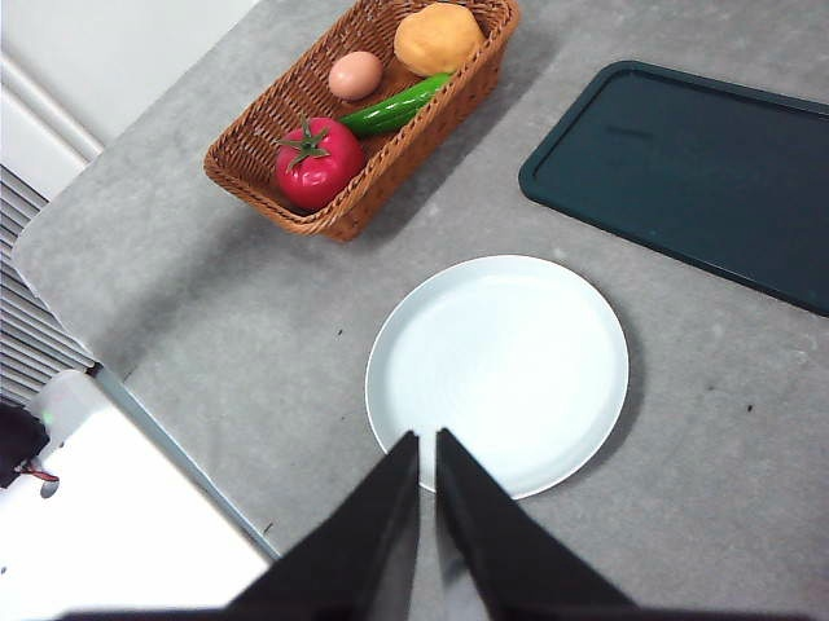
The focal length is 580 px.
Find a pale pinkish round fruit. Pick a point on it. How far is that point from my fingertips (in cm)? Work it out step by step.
Where the fingertips would meet: at (429, 449), depth ≈ 12.3 cm
Pale pinkish round fruit: at (356, 74), depth ≈ 57.5 cm
Ahead = object depth - fingertip depth = 57.5 - 12.3 = 45.2 cm
Right of the fingertips ≈ -6.8 cm
Down from the fingertips ≈ -26.0 cm
Straight-line distance = sqrt(ahead^2 + right^2 + down^2) = sqrt(45.2^2 + (-6.8)^2 + (-26.0)^2) = 52.6 cm
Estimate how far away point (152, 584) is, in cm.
42.8
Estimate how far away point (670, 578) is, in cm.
32.4
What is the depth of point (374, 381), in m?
0.437
